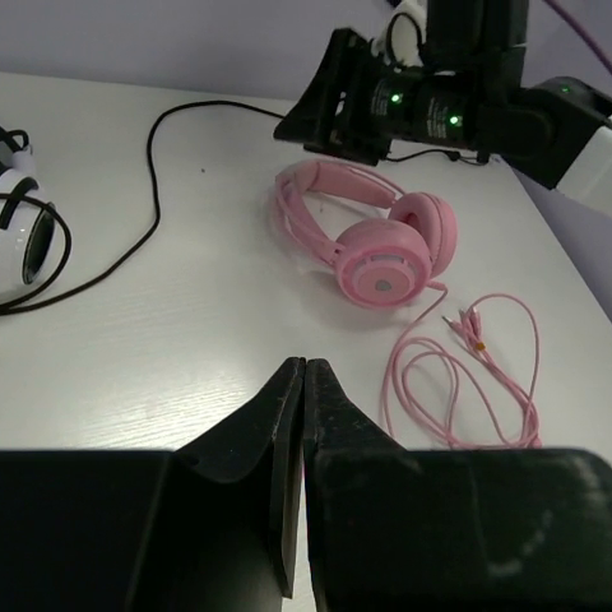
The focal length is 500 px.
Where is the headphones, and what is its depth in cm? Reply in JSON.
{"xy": [384, 260], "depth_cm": 50.4}
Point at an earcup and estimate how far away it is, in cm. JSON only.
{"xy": [423, 211], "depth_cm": 55.2}
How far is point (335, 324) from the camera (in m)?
0.539
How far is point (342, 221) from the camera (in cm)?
62.3
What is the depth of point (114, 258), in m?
0.459
